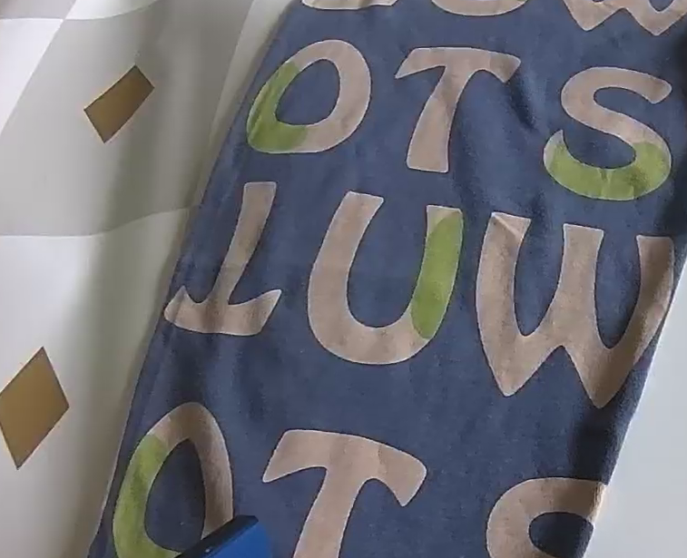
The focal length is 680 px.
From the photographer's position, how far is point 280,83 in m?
0.326

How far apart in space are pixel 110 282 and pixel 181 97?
0.110m

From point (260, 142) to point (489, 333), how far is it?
0.143 metres

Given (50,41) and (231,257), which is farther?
(50,41)

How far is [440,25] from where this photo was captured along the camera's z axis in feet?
1.043

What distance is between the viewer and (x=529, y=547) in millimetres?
200

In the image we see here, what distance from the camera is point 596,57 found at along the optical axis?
0.286m

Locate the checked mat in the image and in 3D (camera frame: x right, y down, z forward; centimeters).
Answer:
[29,38], at (-23.7, -17.9, 43.9)

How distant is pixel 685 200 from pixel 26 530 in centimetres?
32.2

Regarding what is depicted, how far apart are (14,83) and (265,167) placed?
244 millimetres

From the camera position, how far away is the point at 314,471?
228mm

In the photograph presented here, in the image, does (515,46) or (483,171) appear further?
(515,46)

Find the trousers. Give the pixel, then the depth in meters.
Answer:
[474, 210], 0.263 meters

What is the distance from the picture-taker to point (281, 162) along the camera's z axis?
0.298 meters

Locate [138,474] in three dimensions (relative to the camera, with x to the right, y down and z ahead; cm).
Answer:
(-8.4, 7.4, 25.3)

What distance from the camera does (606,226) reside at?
0.247m

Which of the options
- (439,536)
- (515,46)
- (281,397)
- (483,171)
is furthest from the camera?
(515,46)

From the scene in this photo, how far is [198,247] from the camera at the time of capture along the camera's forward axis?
0.972 feet

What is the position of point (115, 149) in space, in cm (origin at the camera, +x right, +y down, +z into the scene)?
(-13.3, -7.6, 37.2)
